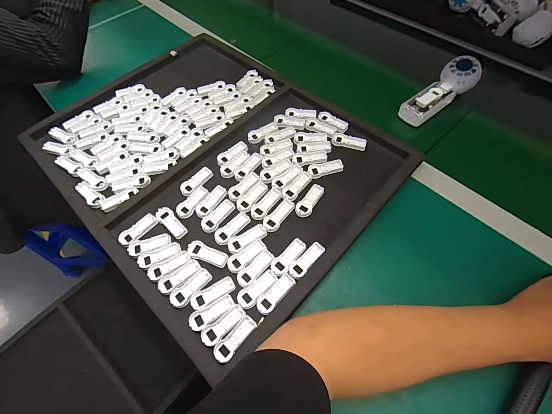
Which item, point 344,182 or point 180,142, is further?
point 180,142

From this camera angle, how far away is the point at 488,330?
280 millimetres

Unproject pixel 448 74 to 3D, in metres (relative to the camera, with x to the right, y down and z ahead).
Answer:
(0.313, -0.241, 0.499)

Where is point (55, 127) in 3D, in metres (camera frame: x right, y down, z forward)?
(-0.396, -0.144, 0.492)

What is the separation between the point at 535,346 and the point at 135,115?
0.641 metres

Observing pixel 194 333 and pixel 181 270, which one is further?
pixel 181 270

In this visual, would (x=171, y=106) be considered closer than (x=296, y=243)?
No

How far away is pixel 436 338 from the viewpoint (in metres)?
0.280

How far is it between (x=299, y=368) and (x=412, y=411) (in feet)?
0.512

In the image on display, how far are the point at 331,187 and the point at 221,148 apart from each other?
0.635ft

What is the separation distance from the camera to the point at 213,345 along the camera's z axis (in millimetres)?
315

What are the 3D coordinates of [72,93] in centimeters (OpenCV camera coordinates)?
(-42.8, -23.9, 57.4)

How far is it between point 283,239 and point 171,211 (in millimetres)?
172

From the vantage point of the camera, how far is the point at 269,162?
0.443m

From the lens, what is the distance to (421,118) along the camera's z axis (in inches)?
18.90

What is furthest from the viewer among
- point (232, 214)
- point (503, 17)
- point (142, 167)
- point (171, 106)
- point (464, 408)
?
point (503, 17)

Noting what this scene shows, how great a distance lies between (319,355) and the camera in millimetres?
243

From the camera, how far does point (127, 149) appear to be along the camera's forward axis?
0.465 metres

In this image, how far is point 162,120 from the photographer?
49.6 cm

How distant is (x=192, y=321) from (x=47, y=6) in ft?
2.053

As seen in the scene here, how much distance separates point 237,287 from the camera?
1.139 ft

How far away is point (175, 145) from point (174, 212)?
0.130 m

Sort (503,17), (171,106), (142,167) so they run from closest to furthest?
(142,167)
(171,106)
(503,17)
